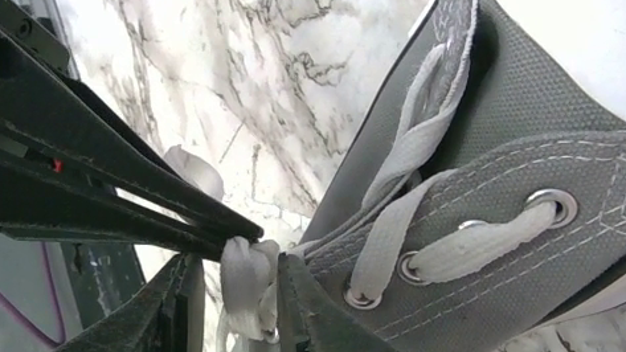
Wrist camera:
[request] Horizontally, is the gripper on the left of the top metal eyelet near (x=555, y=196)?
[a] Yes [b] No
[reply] a
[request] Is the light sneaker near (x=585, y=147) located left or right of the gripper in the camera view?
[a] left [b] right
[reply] b
